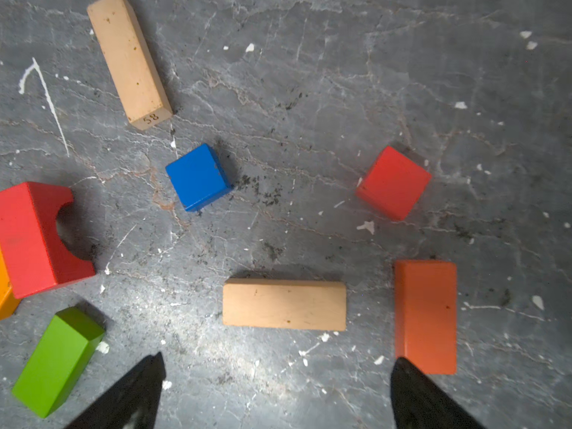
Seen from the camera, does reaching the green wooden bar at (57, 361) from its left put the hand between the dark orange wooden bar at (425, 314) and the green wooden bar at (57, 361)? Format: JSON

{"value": "no"}

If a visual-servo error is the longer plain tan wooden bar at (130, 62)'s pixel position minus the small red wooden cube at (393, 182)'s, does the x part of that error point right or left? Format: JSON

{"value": "left"}

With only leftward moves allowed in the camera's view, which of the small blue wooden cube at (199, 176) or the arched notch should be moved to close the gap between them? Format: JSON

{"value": "the small blue wooden cube"}

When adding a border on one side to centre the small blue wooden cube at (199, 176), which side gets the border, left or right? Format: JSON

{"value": "left"}

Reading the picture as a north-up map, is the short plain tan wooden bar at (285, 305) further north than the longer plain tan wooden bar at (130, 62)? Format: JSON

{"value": "no"}

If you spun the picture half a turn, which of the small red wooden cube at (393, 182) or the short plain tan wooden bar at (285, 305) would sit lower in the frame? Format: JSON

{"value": "the small red wooden cube"}

